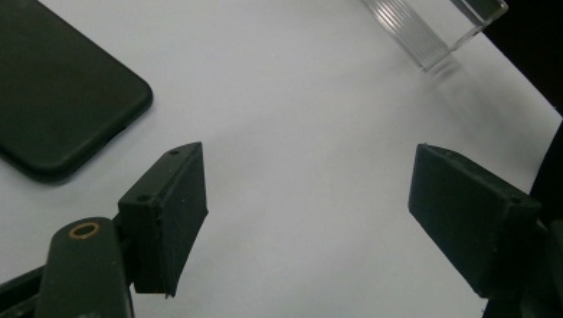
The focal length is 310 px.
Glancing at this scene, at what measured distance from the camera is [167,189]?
0.242ft

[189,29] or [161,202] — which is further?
[189,29]

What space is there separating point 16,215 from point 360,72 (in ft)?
0.900

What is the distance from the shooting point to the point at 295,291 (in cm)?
17.6

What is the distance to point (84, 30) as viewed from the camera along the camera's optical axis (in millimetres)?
190

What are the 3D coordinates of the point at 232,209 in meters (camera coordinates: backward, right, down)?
(-0.181, -0.028, 0.029)

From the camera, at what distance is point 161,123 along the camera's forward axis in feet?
0.608

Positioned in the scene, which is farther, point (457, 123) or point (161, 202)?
point (457, 123)

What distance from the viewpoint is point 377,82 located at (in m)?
0.304

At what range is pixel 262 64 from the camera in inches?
9.69

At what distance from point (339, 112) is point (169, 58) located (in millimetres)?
136

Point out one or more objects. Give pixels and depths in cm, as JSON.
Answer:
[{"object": "case", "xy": [42, 101], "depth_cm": 15.2}, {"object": "stand", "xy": [432, 23], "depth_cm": 42.0}]

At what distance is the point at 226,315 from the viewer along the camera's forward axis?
0.154 m

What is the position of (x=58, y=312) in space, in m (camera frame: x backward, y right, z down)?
(-0.046, -0.033, 0.023)

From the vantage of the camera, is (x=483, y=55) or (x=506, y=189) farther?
(x=483, y=55)

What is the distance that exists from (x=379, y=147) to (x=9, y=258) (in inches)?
9.57

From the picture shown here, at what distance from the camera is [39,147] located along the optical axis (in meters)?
0.143

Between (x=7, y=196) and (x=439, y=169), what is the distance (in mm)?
173
